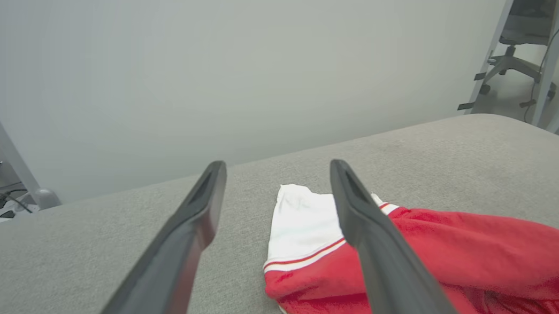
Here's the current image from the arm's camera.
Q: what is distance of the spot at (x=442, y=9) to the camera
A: 55.9 cm
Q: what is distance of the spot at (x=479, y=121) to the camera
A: 53.1 cm
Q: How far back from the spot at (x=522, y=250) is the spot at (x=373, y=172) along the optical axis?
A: 18.2 cm
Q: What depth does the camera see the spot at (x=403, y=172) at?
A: 37.3 cm
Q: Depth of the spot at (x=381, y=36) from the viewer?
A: 55.3 cm
